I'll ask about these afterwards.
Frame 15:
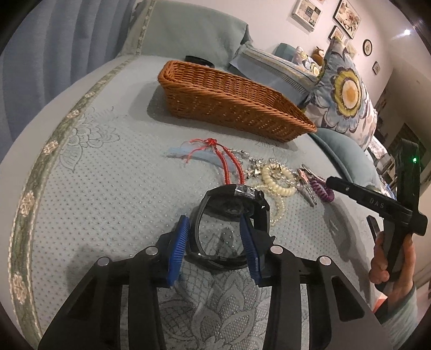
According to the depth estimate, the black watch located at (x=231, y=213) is 141 millimeters from the camera.
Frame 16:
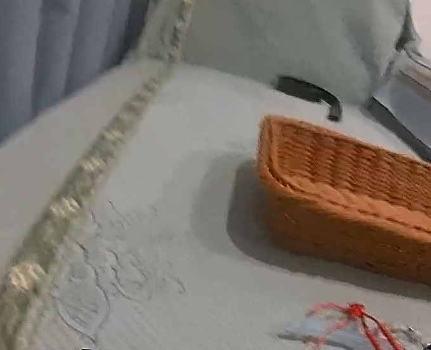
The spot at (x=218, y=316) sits 226 millimeters from the camera.
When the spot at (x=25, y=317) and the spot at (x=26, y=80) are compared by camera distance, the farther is the spot at (x=26, y=80).
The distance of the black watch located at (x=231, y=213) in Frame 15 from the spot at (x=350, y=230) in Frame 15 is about 229 millimeters.
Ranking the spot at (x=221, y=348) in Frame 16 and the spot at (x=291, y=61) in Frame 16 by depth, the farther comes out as the spot at (x=291, y=61) in Frame 16.
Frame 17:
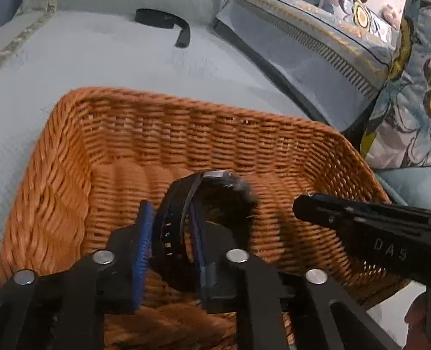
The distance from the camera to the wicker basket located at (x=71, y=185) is 151 millimeters.
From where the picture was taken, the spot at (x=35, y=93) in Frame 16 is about 663 millimeters away.
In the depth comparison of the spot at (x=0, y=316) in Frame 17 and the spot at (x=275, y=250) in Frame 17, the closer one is the spot at (x=0, y=316) in Frame 17.
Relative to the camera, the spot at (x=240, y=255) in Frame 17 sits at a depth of 84 millimeters.
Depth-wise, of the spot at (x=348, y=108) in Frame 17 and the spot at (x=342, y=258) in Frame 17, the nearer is the spot at (x=342, y=258) in Frame 17.
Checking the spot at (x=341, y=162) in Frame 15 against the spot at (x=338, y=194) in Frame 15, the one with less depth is the spot at (x=338, y=194) in Frame 15.
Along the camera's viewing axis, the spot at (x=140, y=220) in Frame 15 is 119 millimeters out.
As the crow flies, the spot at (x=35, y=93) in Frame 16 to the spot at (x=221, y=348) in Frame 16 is 624 millimeters.
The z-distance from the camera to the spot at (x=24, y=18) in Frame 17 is 519 millimeters.
